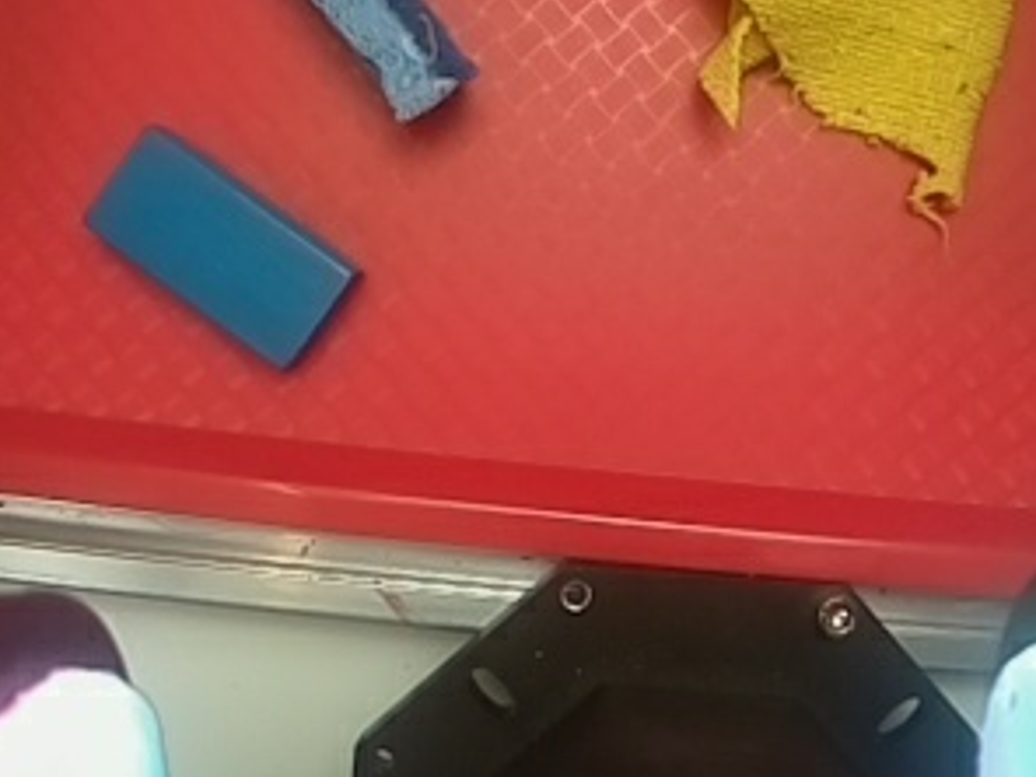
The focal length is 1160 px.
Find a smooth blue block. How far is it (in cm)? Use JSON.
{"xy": [166, 211], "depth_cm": 26.4}
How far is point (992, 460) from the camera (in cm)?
26.9
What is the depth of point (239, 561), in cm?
27.6
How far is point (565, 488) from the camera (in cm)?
26.5
